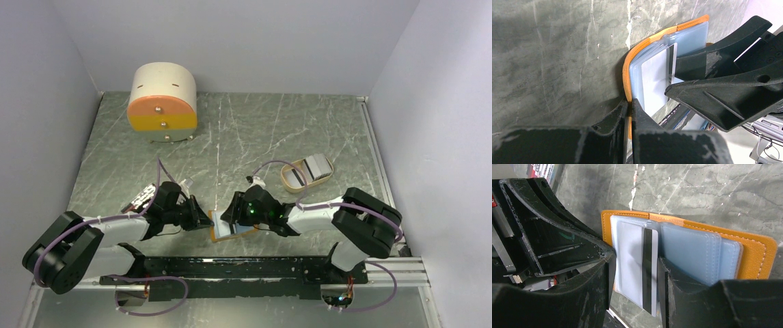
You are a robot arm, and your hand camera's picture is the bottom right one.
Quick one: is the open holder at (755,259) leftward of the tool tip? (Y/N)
N
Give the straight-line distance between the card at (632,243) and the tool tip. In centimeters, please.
1.6 cm
